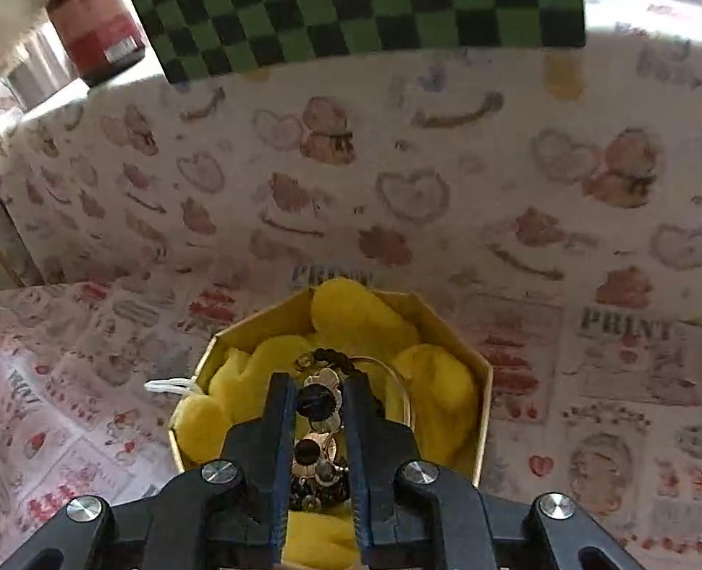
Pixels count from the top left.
The distance between the camera and the spot at (289,260) comes out to 28.2 centimetres.
Taking the spot at (478,14) as the reference, the spot at (487,475) is farther away by 5.2 centimetres.
From where the picture was taken, the spot at (200,171) is about 25.3 centimetres away.
The depth at the spot at (307,49) is 14.5 centimetres.
Straight-line distance, the spot at (200,171) to the spot at (289,260): 7.9 centimetres.
Judging by eye, the spot at (654,526) is 12.5 centimetres from the camera.
